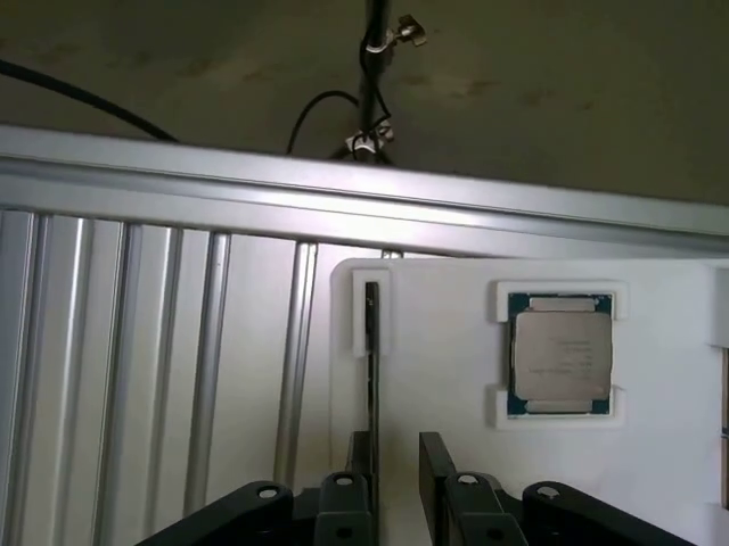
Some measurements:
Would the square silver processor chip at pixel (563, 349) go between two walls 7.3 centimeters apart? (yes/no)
yes
